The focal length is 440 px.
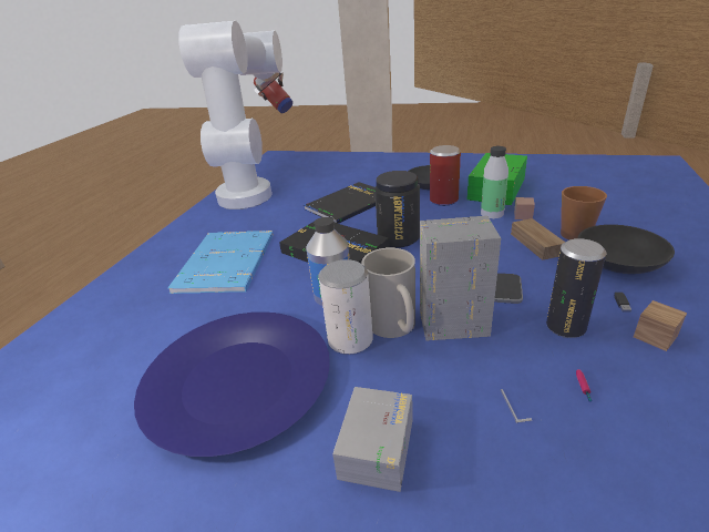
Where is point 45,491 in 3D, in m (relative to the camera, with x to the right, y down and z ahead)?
(-0.338, 0.247, 0.485)

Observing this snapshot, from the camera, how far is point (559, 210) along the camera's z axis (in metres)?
0.949

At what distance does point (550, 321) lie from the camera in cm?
62.7

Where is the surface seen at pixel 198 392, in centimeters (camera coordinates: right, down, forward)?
(-20.5, 16.7, 58.4)

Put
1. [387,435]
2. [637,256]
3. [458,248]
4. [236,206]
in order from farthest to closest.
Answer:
[236,206] → [637,256] → [458,248] → [387,435]

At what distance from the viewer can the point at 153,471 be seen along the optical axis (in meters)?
0.495

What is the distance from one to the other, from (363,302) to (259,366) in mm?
174

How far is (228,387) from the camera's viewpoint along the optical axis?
0.588 m

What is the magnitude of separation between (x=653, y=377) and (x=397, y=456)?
1.153 ft

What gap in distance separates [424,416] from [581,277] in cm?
26.4

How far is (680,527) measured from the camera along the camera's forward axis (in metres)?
0.404

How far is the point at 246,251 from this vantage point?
2.902 ft

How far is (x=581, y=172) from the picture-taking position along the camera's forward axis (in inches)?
43.79

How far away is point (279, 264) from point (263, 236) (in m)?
0.109

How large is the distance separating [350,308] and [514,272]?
0.341 meters

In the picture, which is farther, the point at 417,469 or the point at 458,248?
the point at 458,248

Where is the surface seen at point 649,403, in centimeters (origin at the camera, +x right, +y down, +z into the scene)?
(34.5, 16.1, 51.8)

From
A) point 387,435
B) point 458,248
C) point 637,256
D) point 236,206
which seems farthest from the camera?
point 236,206

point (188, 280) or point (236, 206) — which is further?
point (236, 206)

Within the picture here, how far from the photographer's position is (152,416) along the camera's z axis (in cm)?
54.3

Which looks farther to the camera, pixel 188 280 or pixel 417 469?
pixel 188 280

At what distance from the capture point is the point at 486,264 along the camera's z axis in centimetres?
56.9

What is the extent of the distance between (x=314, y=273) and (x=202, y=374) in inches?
8.66
